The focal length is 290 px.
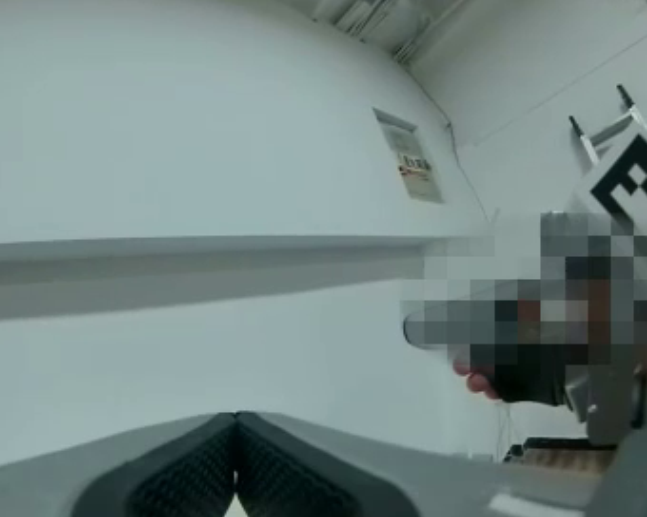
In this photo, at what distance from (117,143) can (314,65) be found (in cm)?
105.6

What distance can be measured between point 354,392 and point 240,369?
462 mm

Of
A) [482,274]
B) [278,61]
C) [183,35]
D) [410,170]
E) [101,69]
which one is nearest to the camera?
[101,69]

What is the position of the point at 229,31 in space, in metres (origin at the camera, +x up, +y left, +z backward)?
(0.972, 0.330, -1.004)

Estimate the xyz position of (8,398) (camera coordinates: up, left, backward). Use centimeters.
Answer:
(-32.6, 70.1, -35.4)

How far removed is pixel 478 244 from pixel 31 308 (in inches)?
85.37

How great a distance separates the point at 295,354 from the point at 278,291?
0.213 meters

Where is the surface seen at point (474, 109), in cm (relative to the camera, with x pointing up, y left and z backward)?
(100.2, -106.8, -187.3)

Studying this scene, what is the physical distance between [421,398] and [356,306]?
554 mm

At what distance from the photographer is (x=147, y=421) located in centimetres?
56.4

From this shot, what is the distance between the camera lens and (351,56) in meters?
1.581

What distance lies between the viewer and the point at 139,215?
564 millimetres

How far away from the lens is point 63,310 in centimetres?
50.3

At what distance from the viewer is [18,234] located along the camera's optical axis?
1.226 feet

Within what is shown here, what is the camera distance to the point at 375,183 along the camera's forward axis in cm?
119.6

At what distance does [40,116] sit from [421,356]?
1648mm

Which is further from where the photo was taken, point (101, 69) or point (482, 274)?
point (482, 274)

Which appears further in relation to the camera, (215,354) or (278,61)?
(278,61)

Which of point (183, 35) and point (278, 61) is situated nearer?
point (183, 35)

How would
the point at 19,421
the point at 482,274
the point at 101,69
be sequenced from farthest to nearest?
1. the point at 482,274
2. the point at 101,69
3. the point at 19,421

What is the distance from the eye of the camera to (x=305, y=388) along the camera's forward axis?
88.8 centimetres

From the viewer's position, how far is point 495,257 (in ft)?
5.873

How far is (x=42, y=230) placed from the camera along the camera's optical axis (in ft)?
1.351
